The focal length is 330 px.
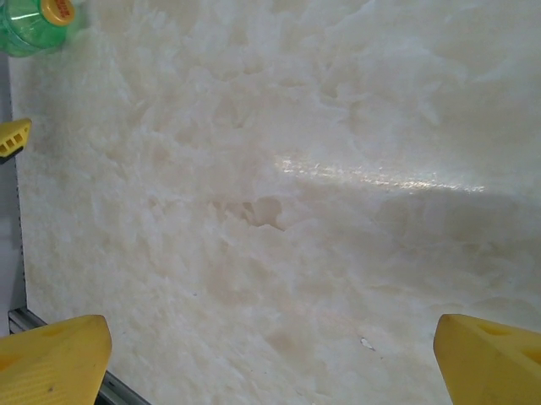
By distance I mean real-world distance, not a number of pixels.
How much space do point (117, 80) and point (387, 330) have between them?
371mm

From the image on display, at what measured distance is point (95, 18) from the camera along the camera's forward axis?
1.256 feet

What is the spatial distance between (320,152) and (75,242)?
0.40 m

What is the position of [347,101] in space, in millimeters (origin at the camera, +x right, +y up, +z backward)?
(53, 73, -230)

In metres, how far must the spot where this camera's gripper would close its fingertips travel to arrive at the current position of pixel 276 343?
0.22

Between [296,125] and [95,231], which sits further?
[95,231]

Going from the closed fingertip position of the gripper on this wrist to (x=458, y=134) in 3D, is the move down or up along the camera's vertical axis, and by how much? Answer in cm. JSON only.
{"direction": "up", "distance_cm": 7.8}

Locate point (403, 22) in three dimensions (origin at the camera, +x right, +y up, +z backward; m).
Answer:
(0.082, 0.114, -0.204)

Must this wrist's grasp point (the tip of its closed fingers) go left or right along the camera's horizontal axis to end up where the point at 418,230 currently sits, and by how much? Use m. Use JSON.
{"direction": "right", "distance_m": 0.095}

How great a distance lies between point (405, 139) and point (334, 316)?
0.14 meters

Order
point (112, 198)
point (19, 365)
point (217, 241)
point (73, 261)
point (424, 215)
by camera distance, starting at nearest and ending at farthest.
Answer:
point (19, 365) → point (424, 215) → point (217, 241) → point (112, 198) → point (73, 261)

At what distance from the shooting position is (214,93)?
296 millimetres

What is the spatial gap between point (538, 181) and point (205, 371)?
0.33 meters

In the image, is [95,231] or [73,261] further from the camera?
[73,261]

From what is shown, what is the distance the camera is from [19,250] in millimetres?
668

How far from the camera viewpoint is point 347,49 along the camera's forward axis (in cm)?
22.5

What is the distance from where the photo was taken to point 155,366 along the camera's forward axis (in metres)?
0.40

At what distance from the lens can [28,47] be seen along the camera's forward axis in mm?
386

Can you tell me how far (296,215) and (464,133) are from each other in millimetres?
128

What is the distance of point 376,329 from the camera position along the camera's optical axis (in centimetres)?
23.8

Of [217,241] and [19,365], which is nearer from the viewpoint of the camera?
[19,365]

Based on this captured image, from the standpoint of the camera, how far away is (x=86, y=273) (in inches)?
18.50

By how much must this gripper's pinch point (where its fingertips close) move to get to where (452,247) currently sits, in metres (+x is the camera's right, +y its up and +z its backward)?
(0.112, 0.010, -0.111)

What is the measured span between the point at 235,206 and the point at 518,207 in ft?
0.67

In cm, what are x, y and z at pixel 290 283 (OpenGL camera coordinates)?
(1.6, -6.4, -27.5)

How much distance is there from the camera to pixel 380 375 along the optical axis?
241 millimetres

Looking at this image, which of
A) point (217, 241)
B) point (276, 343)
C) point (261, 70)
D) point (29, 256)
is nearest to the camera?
point (261, 70)
